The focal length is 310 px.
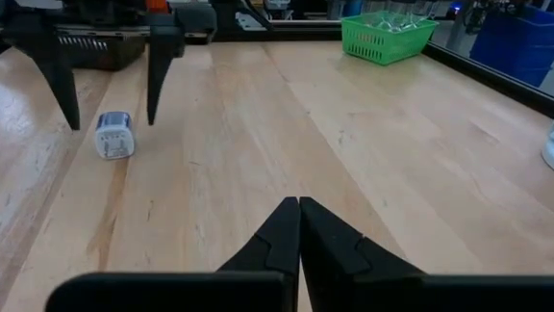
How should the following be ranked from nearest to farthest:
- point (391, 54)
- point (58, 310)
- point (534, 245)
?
point (58, 310) < point (534, 245) < point (391, 54)

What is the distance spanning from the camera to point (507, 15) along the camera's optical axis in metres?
2.506

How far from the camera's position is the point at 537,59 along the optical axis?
248.9 centimetres

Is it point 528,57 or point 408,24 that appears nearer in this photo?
point 408,24

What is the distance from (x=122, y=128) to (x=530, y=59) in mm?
3123

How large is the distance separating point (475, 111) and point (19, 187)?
0.484 meters

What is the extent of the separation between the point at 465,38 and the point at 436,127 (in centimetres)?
309.6

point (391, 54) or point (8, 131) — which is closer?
point (8, 131)

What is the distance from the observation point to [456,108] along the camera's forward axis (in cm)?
40.6

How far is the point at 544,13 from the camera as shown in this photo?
2.416 metres

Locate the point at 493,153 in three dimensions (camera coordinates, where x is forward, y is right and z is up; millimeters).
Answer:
(320, 217, 2)

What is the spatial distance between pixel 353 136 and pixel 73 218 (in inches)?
10.18

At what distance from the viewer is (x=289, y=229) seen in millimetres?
79

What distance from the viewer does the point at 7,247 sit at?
190 mm

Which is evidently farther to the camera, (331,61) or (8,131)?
(331,61)

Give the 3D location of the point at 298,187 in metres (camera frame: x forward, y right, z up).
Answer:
(0.257, 0.017, -0.025)

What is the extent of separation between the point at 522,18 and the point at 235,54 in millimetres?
2827

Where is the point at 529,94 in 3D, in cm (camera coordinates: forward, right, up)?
(42.2, 33.2, 8.0)

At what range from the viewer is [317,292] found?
79 mm

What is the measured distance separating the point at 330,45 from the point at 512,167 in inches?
15.94

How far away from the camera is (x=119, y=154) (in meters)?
0.272

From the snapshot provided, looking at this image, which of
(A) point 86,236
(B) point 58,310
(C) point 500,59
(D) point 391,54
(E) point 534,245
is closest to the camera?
(B) point 58,310

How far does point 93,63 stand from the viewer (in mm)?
429
